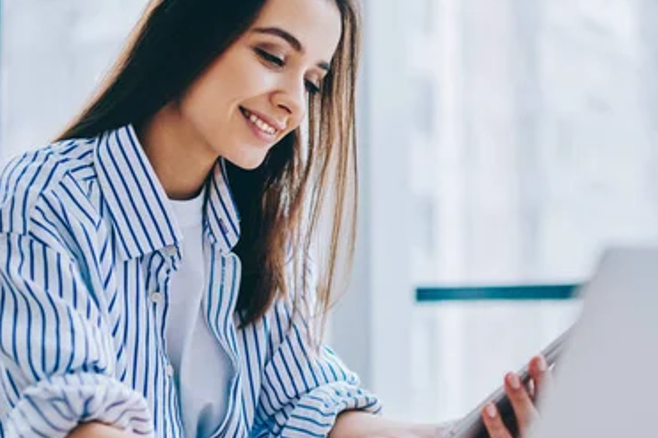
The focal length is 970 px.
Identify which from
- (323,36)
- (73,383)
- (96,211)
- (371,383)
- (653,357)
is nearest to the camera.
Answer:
(653,357)

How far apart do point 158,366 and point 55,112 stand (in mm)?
1784

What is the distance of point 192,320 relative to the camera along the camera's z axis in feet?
3.92

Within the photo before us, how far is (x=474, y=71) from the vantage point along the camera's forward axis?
3.43m

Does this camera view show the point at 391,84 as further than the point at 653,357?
Yes

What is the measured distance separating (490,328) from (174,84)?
2.13m

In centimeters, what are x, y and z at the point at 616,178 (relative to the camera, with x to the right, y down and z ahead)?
(93, -13, 314)

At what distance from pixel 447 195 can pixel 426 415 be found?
777 mm

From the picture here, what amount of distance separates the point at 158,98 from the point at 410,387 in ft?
7.22

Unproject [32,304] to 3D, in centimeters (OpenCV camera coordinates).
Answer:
(-28, 8, 91)

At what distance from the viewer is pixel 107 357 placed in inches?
37.7

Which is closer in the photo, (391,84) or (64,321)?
(64,321)

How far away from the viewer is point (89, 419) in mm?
852

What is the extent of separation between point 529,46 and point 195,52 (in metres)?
2.27

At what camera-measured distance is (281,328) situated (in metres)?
1.32

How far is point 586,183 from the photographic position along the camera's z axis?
3.21m

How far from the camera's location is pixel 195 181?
1.31 metres

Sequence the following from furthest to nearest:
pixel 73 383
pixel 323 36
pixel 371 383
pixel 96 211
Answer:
pixel 371 383, pixel 323 36, pixel 96 211, pixel 73 383

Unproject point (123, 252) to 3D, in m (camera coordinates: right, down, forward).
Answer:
(-0.23, 0.04, 1.11)

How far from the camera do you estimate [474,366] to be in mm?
3248

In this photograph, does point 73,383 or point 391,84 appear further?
point 391,84

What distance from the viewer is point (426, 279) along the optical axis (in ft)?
11.0

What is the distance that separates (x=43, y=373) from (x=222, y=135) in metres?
0.47
